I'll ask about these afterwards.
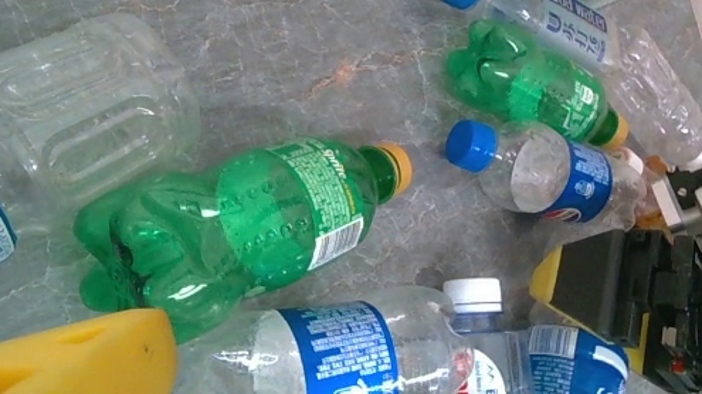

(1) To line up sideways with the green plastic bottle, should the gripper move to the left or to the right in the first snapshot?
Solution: left
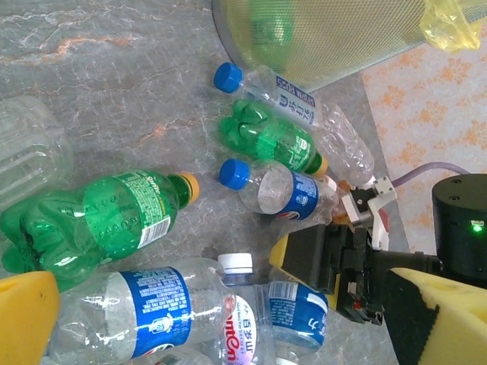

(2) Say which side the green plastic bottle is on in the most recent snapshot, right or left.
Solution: left
